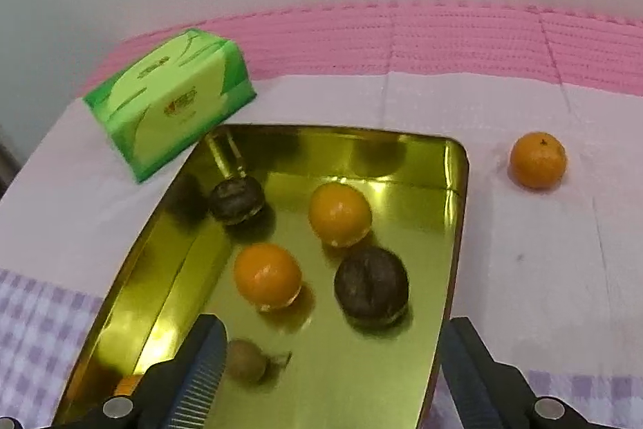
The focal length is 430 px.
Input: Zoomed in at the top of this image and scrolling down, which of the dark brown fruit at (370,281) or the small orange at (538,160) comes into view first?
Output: the small orange
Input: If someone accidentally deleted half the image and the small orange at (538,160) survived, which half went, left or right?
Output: left
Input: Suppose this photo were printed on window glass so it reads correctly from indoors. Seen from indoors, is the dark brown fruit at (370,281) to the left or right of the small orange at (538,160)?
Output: left
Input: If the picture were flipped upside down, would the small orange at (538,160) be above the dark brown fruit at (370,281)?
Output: no
